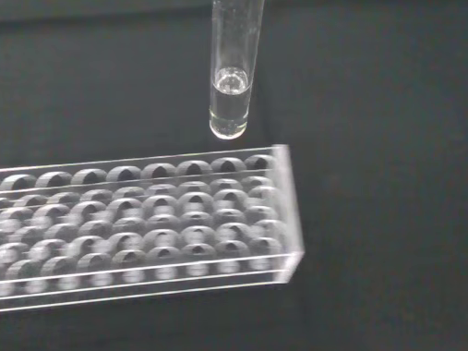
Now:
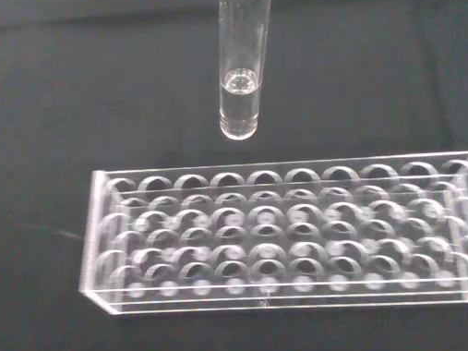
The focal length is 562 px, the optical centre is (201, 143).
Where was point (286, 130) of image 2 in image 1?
[119, 132]
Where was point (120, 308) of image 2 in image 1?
out of view
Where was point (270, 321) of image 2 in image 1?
[96, 311]
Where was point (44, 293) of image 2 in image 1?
out of view
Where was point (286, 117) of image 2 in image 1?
[120, 120]
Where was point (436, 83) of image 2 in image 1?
[253, 89]
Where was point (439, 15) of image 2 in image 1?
[258, 28]
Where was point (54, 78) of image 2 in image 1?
out of view
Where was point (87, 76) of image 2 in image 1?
out of view
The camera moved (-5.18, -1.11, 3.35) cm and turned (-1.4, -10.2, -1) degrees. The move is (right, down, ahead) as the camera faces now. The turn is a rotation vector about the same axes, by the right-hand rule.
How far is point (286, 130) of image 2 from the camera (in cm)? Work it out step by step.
Same point in image 1: (119, 132)
Lens distortion: small
Without the rotation = (119, 132) rotated by (1.4, 10.2, 1) degrees = (220, 118)
Shift in x = 220 - 286 = -66 px
Pixels from centre = 220 - 201 = 19 px
Depth = (focal length * move right - pixels from centre * move ahead) / shift = (562 * (-5.18) - 19 * 3.35) / (-66) = (-2911.16 - 63.65) / (-66) = -2974.81 / (-66) = 45.1 cm
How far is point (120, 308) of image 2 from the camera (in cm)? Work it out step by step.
Same point in image 1: out of view, so can't triangulate
Estimated depth ~ 40.6 cm
